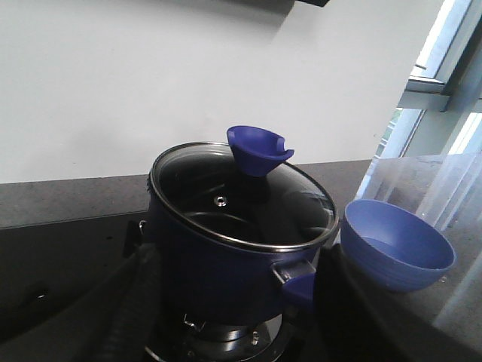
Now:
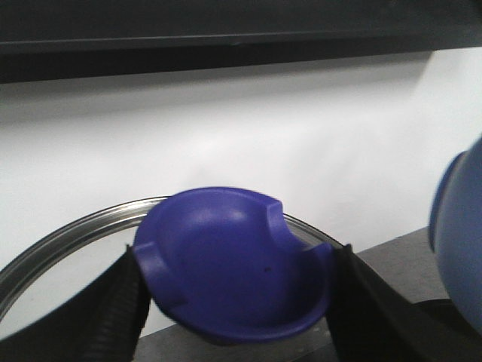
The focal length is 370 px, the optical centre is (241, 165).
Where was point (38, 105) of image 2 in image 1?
out of view
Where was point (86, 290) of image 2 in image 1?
on the gripper
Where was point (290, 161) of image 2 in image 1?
[160, 62]
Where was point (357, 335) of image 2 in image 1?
on the gripper
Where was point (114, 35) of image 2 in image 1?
out of view
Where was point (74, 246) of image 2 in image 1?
out of view
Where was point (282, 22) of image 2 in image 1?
out of view
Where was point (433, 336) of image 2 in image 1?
on the gripper
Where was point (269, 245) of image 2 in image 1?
moved
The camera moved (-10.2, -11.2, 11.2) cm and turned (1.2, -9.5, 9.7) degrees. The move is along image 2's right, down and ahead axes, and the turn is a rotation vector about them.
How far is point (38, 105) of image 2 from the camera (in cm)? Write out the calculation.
In image 1: out of view, so can't triangulate
Depth ≈ 27.0 cm
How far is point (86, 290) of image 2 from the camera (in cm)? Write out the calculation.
In image 1: it moves with the camera, so can't triangulate
Depth ≈ 8.3 cm
